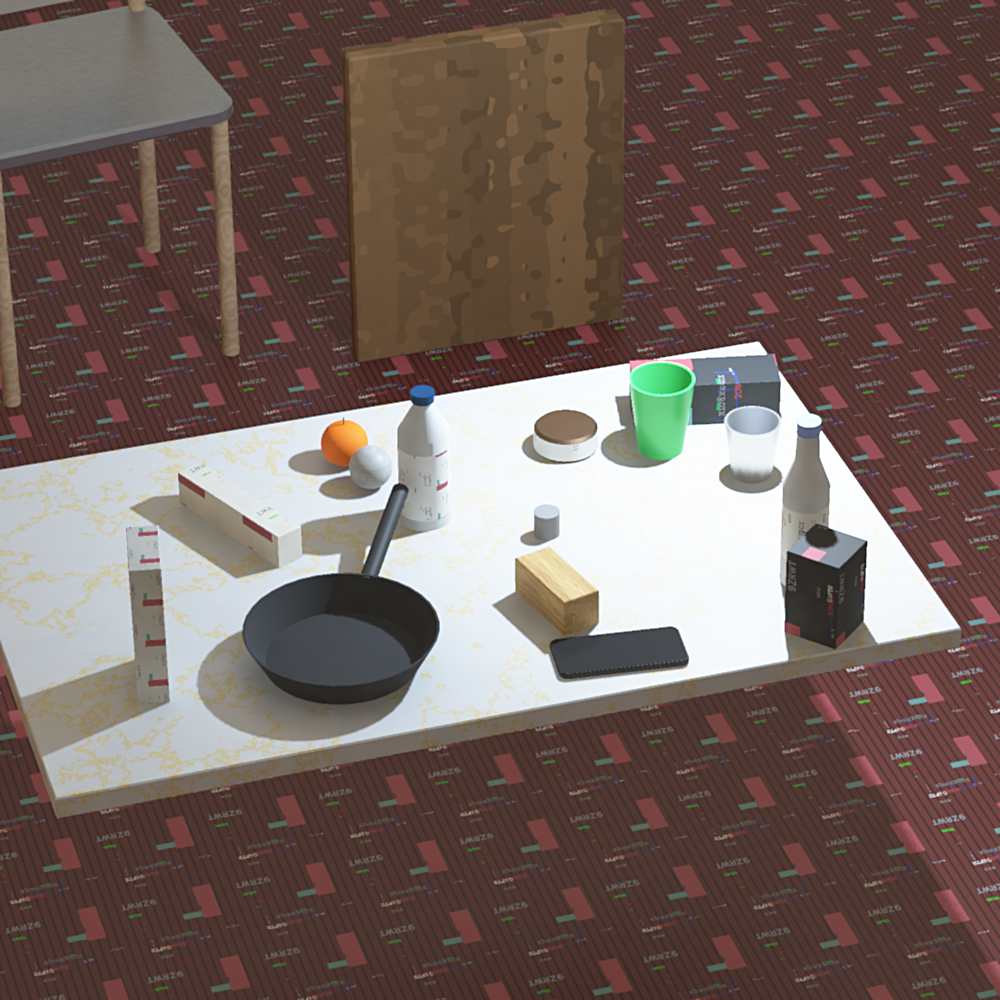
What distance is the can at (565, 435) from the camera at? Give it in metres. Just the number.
5.31
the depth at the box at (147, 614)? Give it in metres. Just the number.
4.81
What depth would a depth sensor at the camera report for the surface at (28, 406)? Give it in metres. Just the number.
6.60
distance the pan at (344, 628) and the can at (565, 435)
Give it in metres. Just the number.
0.48
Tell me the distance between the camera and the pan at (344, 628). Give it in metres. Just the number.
5.00
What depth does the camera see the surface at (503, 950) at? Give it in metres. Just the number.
5.43
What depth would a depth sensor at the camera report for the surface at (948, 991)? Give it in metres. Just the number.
5.35
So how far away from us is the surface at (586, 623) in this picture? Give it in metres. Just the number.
5.00
